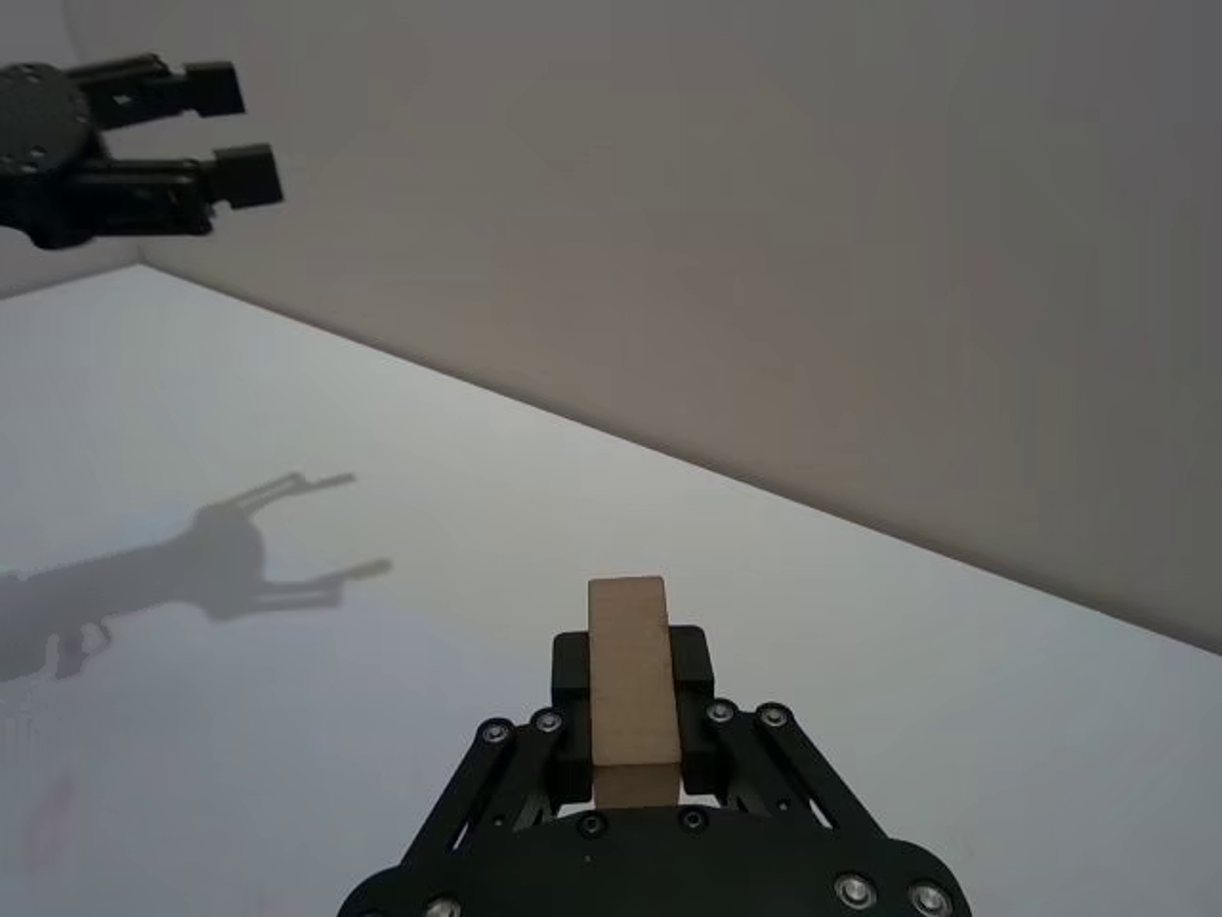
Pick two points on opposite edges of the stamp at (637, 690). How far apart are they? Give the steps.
True size ≈ 1.7 cm
Opposite edges: (589, 693), (677, 689)
Apparent size = sqrt((677 - 589)^2 + (693 - 689)^2) = 88 px
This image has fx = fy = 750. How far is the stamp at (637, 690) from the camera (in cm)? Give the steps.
Distance from the camera = focal length * true size / apparent size = 750 * 1.7 / 88 = 14.5 cm
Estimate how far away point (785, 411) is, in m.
0.43
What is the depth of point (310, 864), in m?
0.27
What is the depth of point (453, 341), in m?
0.55
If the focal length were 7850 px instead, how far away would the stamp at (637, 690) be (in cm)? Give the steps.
Distance from the camera = focal length * true size / apparent size = 7850 * 1.7 / 88 = 151.6 cm
